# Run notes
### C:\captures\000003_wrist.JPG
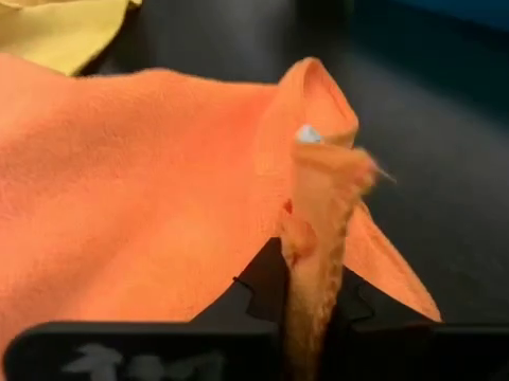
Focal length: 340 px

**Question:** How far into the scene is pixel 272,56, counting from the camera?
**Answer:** around 26.2 centimeters

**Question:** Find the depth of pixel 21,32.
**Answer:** around 31.2 centimeters

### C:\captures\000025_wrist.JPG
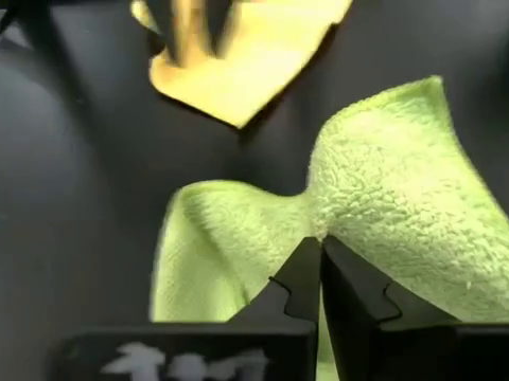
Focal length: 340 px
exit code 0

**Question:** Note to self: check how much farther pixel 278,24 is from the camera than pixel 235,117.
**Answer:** around 5.8 centimeters

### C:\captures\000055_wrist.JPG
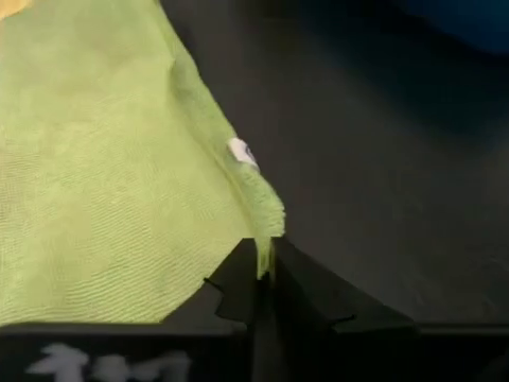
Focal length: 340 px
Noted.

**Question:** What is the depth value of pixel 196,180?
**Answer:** around 17.5 centimeters

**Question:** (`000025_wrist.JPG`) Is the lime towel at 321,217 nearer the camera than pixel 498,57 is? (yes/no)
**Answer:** yes

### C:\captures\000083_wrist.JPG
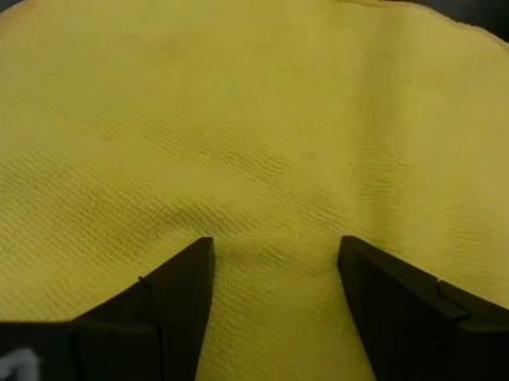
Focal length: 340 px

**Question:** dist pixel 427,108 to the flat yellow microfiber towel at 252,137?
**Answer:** around 7.1 centimeters

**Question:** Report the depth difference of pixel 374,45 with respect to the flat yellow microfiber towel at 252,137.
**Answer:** around 2.7 centimeters

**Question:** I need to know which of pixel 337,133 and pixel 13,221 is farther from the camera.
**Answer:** pixel 337,133

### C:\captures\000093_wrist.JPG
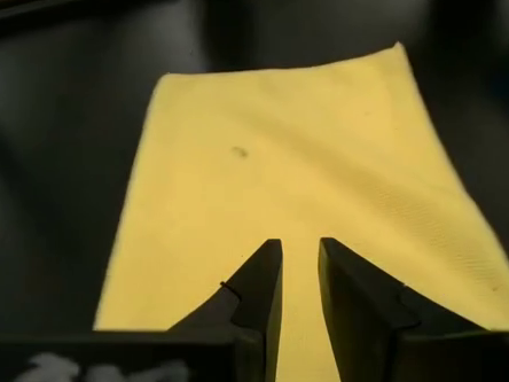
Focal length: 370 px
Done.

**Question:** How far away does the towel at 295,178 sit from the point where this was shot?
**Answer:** around 23.3 centimeters

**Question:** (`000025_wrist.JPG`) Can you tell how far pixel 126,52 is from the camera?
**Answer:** around 35.9 centimeters

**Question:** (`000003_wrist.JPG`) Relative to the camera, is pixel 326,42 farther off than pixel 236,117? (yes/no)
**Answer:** yes

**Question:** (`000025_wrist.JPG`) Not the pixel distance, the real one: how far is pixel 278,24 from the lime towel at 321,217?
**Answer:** around 28.6 centimeters

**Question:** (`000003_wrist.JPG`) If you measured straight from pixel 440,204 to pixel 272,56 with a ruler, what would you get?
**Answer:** around 16.9 centimeters

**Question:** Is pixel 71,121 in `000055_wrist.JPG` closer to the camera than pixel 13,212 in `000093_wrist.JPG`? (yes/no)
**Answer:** yes

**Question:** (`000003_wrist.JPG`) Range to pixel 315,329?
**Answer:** around 7.2 centimeters

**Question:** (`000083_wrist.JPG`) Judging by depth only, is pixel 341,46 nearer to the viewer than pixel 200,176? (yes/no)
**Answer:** no

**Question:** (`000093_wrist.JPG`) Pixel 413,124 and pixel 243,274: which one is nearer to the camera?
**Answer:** pixel 243,274

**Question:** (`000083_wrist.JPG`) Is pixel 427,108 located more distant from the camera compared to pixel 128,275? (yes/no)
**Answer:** yes

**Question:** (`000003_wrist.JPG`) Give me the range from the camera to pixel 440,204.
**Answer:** around 15.2 centimeters

